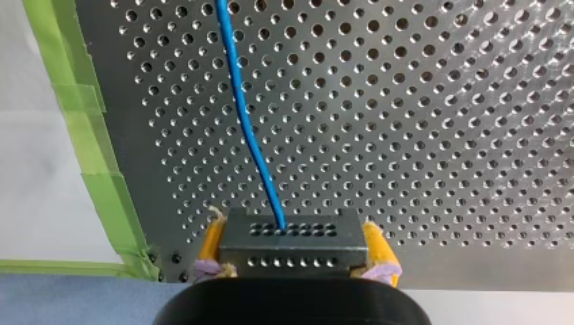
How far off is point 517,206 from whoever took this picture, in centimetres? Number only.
36.5
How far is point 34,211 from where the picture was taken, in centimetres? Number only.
44.8
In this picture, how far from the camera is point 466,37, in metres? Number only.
0.292
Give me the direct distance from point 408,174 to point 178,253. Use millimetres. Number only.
261
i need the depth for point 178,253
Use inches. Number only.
17.8
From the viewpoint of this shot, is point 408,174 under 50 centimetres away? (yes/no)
Yes.
